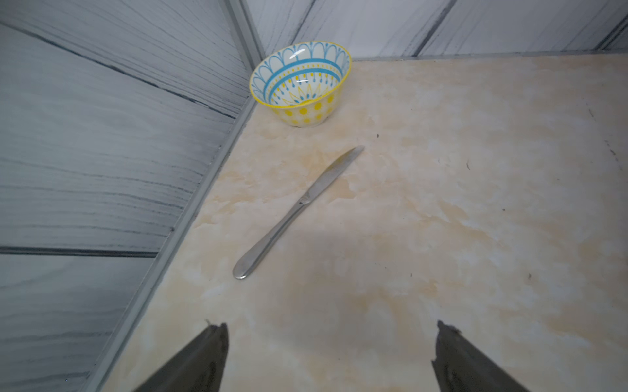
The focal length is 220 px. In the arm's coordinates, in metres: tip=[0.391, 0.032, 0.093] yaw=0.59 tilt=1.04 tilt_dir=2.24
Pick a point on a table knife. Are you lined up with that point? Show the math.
Table knife: at (247, 263)
Where the gripper would land if it went straight down: (337, 342)
Offset right in the image ≈ -0.083 m
Offset up in the image ≈ 0.061 m
Image right, in the arm's axes = (cos(yaw), sin(yaw)) = (cos(0.59), sin(0.59)) = (0.831, 0.556)
Image up, in the arm's axes = (-sin(yaw), cos(yaw)) = (-0.556, 0.831)
Move = offset right · image right + offset up · image up = -0.083 · (0.831, 0.556) + 0.061 · (-0.556, 0.831) = (-0.103, 0.005) m
Target = tip + move = (0.391, 0.032) + (-0.103, 0.005) = (0.288, 0.037) m
Length of the move = √((-0.103)² + 0.005²) = 0.103 m
Lined up (within 0.02 m)? 0.103 ≥ 0.02, so no
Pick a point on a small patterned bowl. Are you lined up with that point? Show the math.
Small patterned bowl: at (297, 80)
Where the gripper would land if it went straight down: (337, 342)
Offset right in the image ≈ -0.041 m
Offset up in the image ≈ 0.303 m
Image right, in the arm's axes = (cos(yaw), sin(yaw)) = (cos(0.59), sin(0.59)) = (0.831, 0.556)
Image up, in the arm's axes = (-sin(yaw), cos(yaw)) = (-0.556, 0.831)
Move = offset right · image right + offset up · image up = -0.041 · (0.831, 0.556) + 0.303 · (-0.556, 0.831) = (-0.203, 0.229) m
Target = tip + move = (0.391, 0.032) + (-0.203, 0.229) = (0.188, 0.261) m
Length of the move = √((-0.203)² + 0.229²) = 0.306 m
Lined up (within 0.02 m)? 0.306 ≥ 0.02, so no
